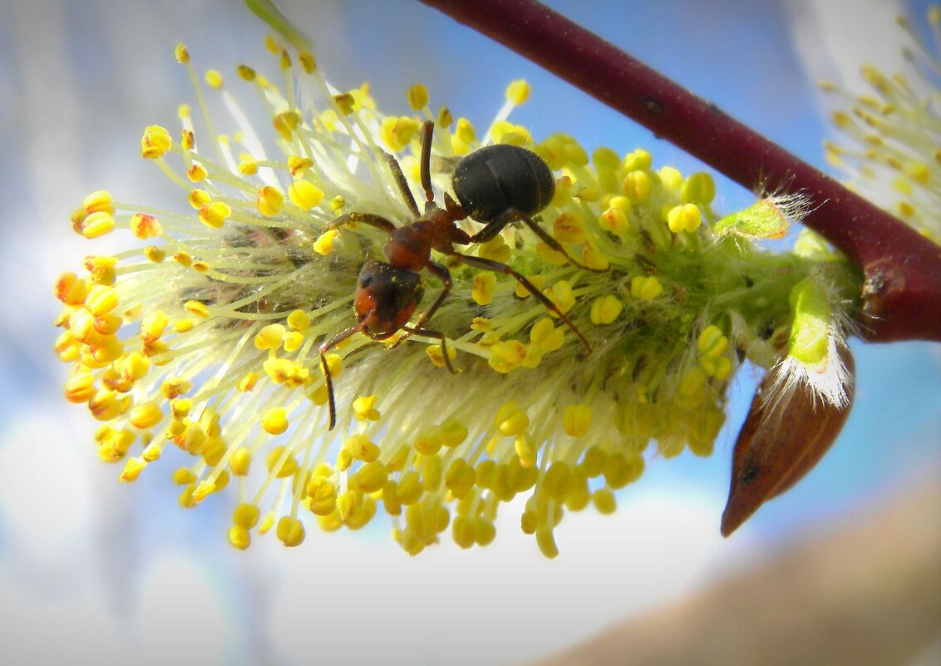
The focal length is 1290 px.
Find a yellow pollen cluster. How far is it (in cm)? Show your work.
Location: (397, 393)
Edges: (61, 301), (766, 341)
Size in the image = √((766 - 61)² + (341 - 301)²) = 706 px
True size ≈ 2.1 cm
Depth = focal length · true size / size in the image = 1290 · 2.1 / 706 = 3.8 cm
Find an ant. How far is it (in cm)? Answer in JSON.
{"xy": [412, 244], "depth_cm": 3.7}
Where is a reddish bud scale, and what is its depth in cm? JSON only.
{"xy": [781, 445], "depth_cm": 3.5}
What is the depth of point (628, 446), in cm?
4.1
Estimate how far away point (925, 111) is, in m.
0.050
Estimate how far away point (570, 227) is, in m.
0.037
